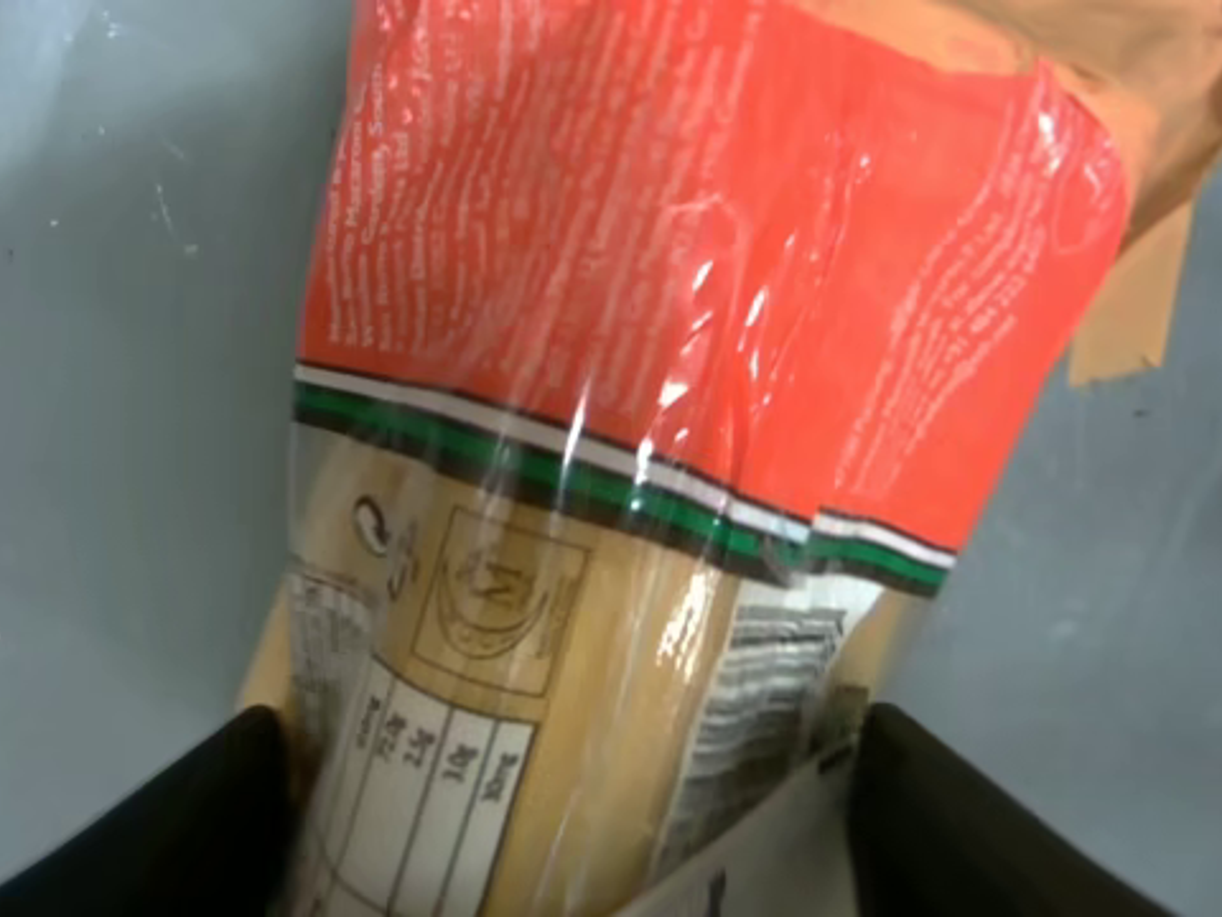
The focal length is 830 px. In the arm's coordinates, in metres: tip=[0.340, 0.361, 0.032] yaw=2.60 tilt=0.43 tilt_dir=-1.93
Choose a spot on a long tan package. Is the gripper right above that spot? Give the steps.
Long tan package: pixel (721, 238)
Where the gripper would land: (545, 753)
Offset right in the image ≈ 0.017 m
Offset up in the image ≈ 0.052 m
Image right, in the arm's axes = (cos(yaw), sin(yaw)) = (cos(2.60), sin(2.60)) = (-0.857, 0.516)
Image up, in the arm's axes = (-sin(yaw), cos(yaw)) = (-0.516, -0.857)
Move = offset right × image right + offset up × image up = 0.017 × (-0.857, 0.516) + 0.052 × (-0.516, -0.857) = (-0.041, -0.036) m
New position = tip + move = (0.340, 0.361) + (-0.041, -0.036) = (0.299, 0.325) m
Distance to move = √((-0.041)² + (-0.036)²) = 0.055 m
Lined up (within 0.02 m)? 0.055 ≥ 0.02, so no
